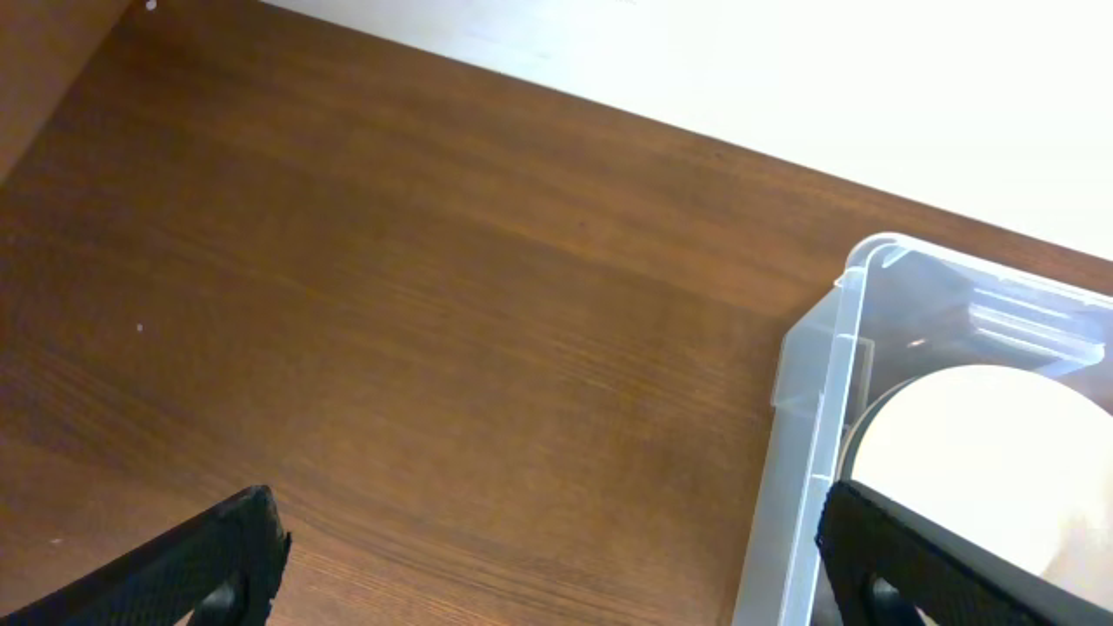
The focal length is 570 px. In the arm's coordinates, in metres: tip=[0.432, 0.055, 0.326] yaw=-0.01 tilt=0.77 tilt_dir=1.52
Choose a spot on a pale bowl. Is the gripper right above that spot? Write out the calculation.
Pale bowl: pixel (992, 454)
Spot straight below the gripper: (536, 502)
Offset right in the picture ~ 0.326 m
Offset up in the picture ~ 0.034 m
Picture right, in the arm's axes = (cos(yaw), sin(yaw)) = (cos(-0.01), sin(-0.01)) = (1.000, -0.010)
Picture up, in the arm's axes = (-sin(yaw), cos(yaw)) = (0.010, 1.000)
Move = offset right * picture right + offset up * picture up = 0.326 * (1.000, -0.010) + 0.034 * (0.010, 1.000) = (0.326, 0.031) m
New position = tip + move = (0.432, 0.055) + (0.326, 0.031) = (0.758, 0.086) m
Distance to move = sqrt(0.326**2 + 0.031**2) = 0.327 m
Lined up (within 0.02 m)? 0.327 >= 0.02, so no
